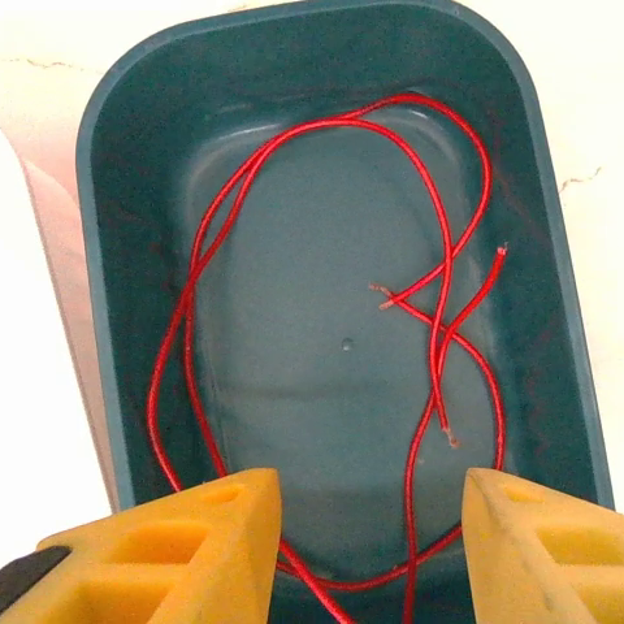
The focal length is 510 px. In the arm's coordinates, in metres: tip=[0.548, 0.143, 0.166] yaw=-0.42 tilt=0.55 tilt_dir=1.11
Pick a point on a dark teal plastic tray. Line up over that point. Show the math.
Dark teal plastic tray: pixel (313, 380)
Going straight down, the gripper lands at: (363, 411)
Offset right in the picture ≈ -0.023 m
Offset up in the picture ≈ 0.015 m
Picture right, in the arm's axes = (cos(yaw), sin(yaw)) = (cos(-0.42), sin(-0.42)) = (0.913, -0.408)
Picture up, in the arm's axes = (-sin(yaw), cos(yaw)) = (0.408, 0.913)
Move = offset right × picture right + offset up × picture up = -0.023 × (0.913, -0.408) + 0.015 × (0.408, 0.913) = (-0.015, 0.023) m
Target = tip + move = (0.548, 0.143) + (-0.015, 0.023) = (0.533, 0.166) m
Distance to move = √((-0.015)² + 0.023²) = 0.027 m
Already lined up (within 0.02 m)? 0.027 ≥ 0.02, so no
